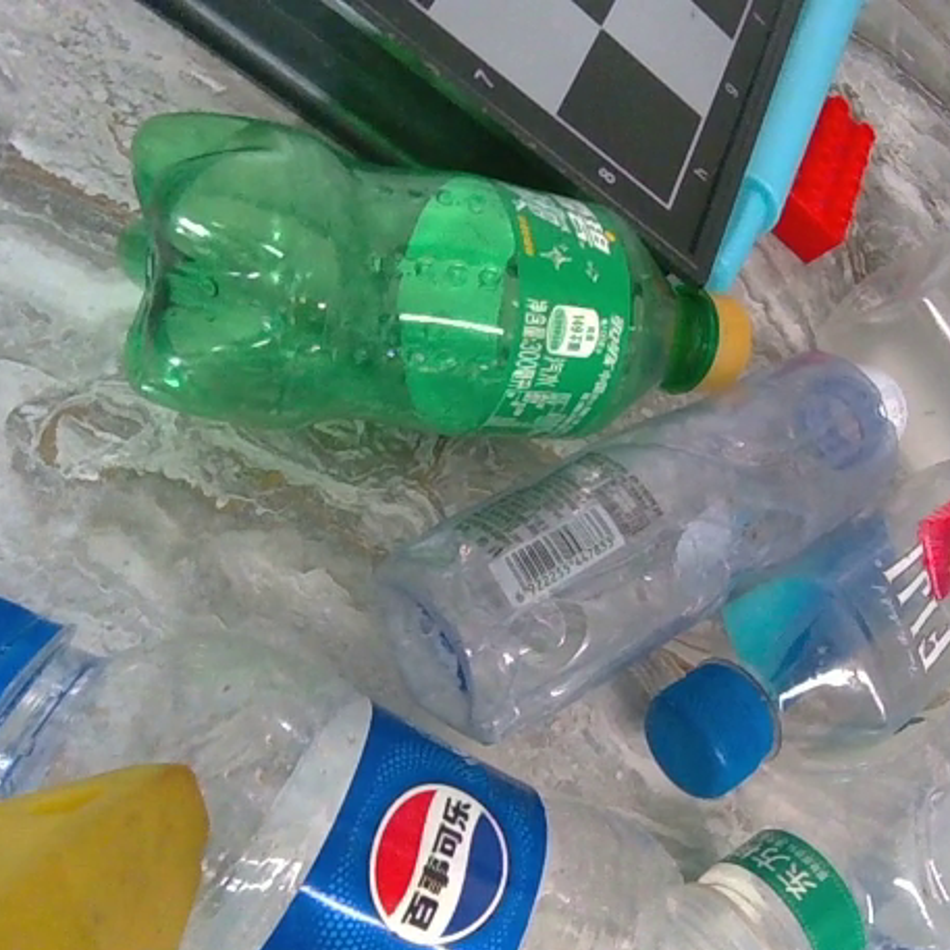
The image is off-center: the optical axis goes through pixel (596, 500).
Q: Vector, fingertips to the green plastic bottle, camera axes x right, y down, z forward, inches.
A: (-2.1, -3.0, 2.4)
